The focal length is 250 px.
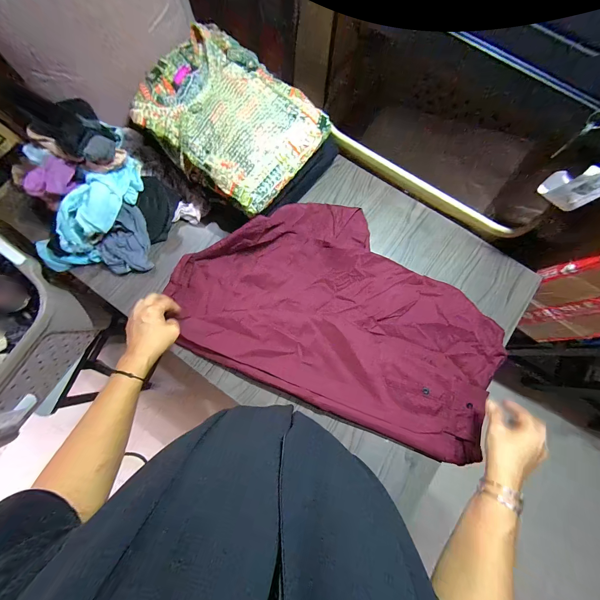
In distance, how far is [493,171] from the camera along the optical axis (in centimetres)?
57.5

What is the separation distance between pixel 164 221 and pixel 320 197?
35.3 cm

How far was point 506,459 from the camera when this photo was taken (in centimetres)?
36.1

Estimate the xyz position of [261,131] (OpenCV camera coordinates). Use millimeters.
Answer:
(-67, -292, 442)

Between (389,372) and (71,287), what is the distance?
79.1 centimetres

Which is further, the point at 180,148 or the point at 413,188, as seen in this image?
the point at 413,188

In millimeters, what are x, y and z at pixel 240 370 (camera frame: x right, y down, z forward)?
(-116, 139, 499)

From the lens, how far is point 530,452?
362 mm

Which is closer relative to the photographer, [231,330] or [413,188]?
[231,330]

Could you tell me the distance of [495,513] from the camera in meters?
0.335

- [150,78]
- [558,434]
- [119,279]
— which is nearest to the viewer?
[150,78]

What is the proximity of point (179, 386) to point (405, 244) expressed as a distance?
1244 mm

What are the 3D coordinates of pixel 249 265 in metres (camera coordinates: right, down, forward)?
(-0.110, -0.076, 0.556)

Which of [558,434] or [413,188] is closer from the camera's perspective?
[413,188]

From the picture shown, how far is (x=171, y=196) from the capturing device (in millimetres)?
549

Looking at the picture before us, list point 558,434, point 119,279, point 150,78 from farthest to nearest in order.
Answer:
point 558,434 > point 119,279 > point 150,78

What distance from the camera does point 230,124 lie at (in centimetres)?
43.7

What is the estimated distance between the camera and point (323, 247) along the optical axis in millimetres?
552

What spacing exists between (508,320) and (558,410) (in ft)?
4.298

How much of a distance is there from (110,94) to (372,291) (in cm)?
61.9

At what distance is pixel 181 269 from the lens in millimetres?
541

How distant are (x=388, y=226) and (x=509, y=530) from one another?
1.747 ft

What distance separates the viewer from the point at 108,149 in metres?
0.430
